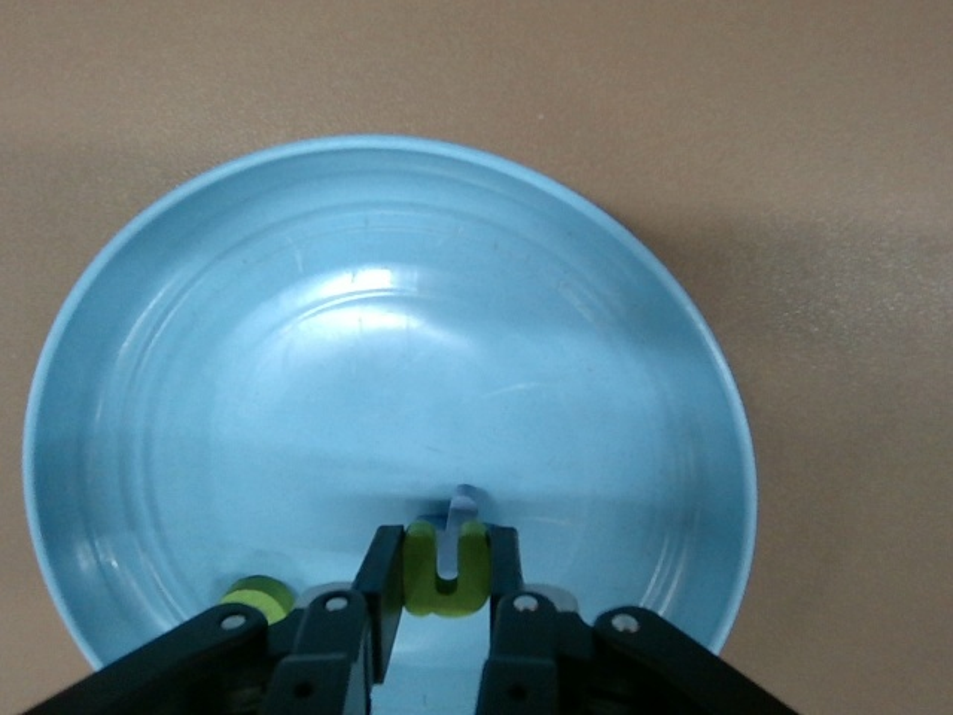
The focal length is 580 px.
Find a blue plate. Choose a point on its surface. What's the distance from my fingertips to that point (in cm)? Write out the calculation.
Where the fingertips would meet: at (445, 582), depth ~ 16.4 cm
Blue plate: at (346, 328), depth ~ 16.9 cm
Ahead = object depth - fingertip depth = 16.9 - 16.4 = 0.5 cm
Right of the fingertips ~ -2.9 cm
Down from the fingertips ~ -7.3 cm
Straight-line distance = sqrt(ahead**2 + right**2 + down**2) = sqrt(0.5**2 + (-2.9)**2 + (-7.3)**2) = 7.9 cm
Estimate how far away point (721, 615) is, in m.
0.156
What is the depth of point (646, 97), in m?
0.157
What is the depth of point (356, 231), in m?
0.159
